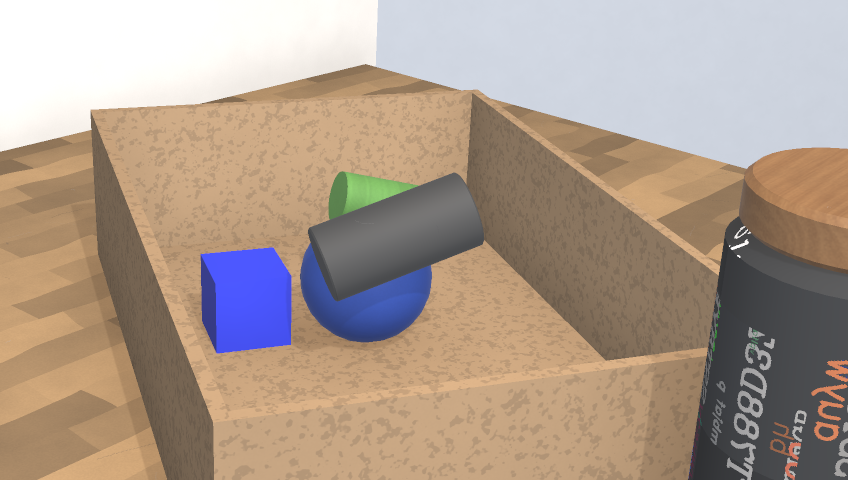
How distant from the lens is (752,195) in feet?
1.14

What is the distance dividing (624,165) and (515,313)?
244 mm

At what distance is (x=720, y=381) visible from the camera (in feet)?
1.20

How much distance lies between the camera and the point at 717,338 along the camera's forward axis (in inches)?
14.40

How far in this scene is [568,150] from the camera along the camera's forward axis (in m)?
0.83

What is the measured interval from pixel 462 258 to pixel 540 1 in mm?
2532

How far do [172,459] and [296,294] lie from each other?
6.69 inches

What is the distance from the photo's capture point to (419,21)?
3.10 m

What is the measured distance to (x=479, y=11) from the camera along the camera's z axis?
10.169ft

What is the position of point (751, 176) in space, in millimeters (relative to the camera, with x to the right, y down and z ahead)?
(91, -18, 354)

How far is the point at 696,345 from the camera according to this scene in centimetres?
48.1

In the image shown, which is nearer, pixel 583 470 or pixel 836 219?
pixel 836 219

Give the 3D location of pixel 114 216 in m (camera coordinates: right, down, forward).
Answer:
(-0.133, -0.010, 0.549)

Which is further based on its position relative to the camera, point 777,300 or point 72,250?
point 72,250

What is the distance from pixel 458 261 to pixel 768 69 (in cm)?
271.7

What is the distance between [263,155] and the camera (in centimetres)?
64.4

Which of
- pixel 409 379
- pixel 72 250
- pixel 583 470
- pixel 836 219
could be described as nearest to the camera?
pixel 836 219
